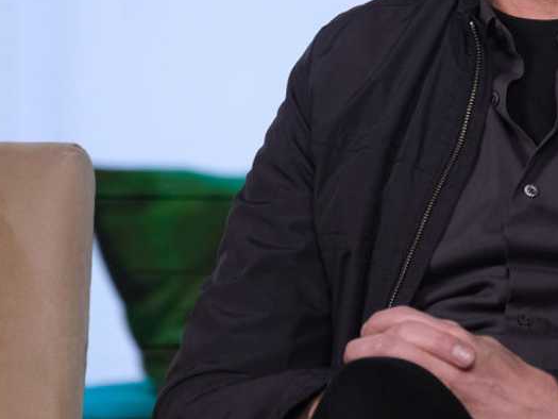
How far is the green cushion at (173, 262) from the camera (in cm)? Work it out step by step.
Edge pixels: (156, 168), (156, 385)
Actual size ≈ 19.2 cm
Apparent size = 385 − 168 = 217 px
Focal length ≈ 10180 px
Distance = focal length × actual size / apparent size = 10180 × 19.2 / 217 = 900.7 cm
